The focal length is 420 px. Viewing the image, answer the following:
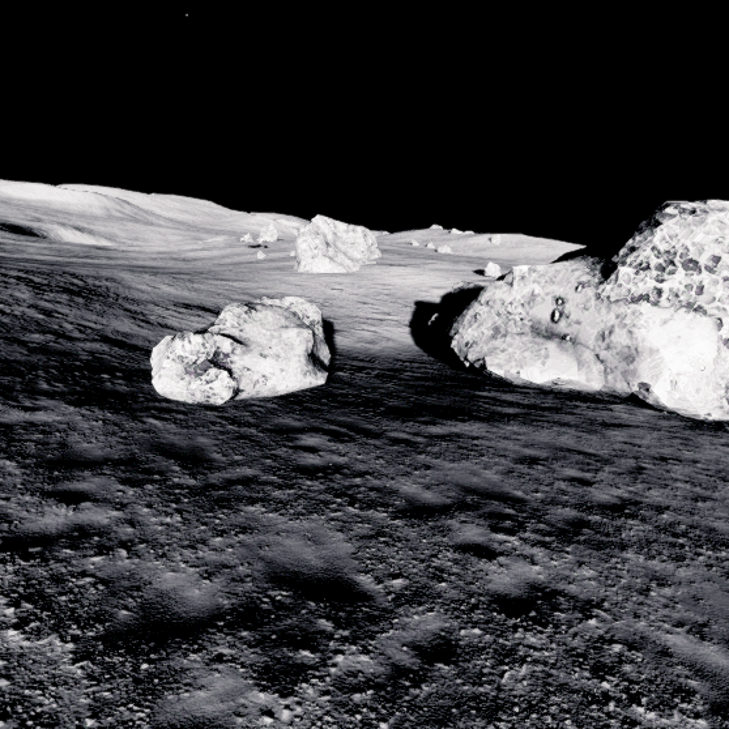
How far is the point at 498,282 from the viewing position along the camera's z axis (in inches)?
742

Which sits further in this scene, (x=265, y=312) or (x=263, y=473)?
(x=265, y=312)

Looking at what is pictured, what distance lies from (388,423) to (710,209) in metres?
12.1

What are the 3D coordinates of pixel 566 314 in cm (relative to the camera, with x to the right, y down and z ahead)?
(778, -193, 1596)

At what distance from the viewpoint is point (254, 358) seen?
1149 cm

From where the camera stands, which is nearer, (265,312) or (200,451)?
(200,451)

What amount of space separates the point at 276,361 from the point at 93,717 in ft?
29.8

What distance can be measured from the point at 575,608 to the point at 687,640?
1.22 metres

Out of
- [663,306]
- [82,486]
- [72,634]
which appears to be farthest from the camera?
[663,306]

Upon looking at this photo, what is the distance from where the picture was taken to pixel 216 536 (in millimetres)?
5522

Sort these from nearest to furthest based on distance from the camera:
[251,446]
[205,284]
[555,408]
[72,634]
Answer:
[72,634] → [251,446] → [555,408] → [205,284]

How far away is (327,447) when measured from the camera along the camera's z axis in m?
9.05

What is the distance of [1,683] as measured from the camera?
3.37 metres

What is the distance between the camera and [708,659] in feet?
14.9

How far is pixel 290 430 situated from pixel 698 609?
7.70 m

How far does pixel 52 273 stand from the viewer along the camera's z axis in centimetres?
3349

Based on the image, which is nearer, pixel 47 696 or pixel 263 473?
pixel 47 696

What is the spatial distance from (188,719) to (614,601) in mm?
5001

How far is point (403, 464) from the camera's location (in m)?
8.65

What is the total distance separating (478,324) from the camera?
1929 centimetres

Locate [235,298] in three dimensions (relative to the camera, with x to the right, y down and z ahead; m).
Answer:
(-11.25, -5.78, 36.94)

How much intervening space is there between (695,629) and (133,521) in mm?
7179

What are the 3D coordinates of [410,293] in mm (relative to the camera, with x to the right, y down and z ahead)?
(5184, -7889, 46360)
